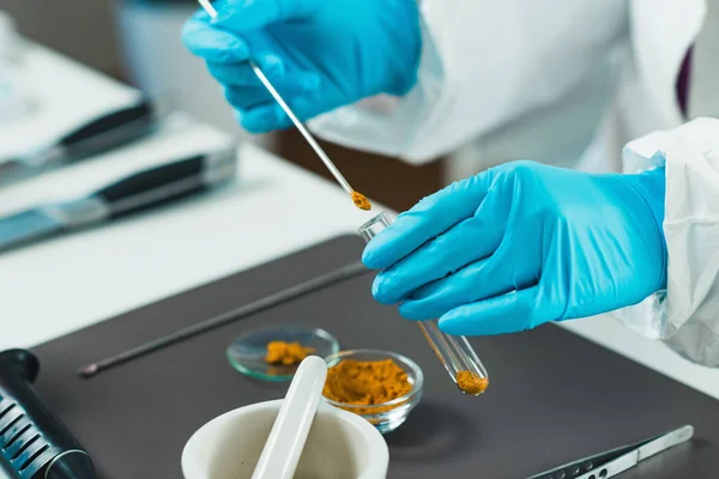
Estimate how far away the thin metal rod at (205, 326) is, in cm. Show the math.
Opposite edges: (77, 374), (365, 266)
Physical size ≈ 19.1 cm
Size in the image = √((365 - 77)² + (374 - 266)²) = 308 px
Focal length ≈ 1640 px
Distance from the camera = focal length × physical size / size in the image = 1640 × 19.1 / 308 = 101.7 cm
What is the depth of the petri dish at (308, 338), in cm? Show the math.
Opposite edges: (227, 360), (339, 345)
Physical size ≈ 6.7 cm
Size in the image = √((339 - 227)² + (360 - 345)²) = 113 px
Distance from the camera = focal length × physical size / size in the image = 1640 × 6.7 / 113 = 97.2 cm
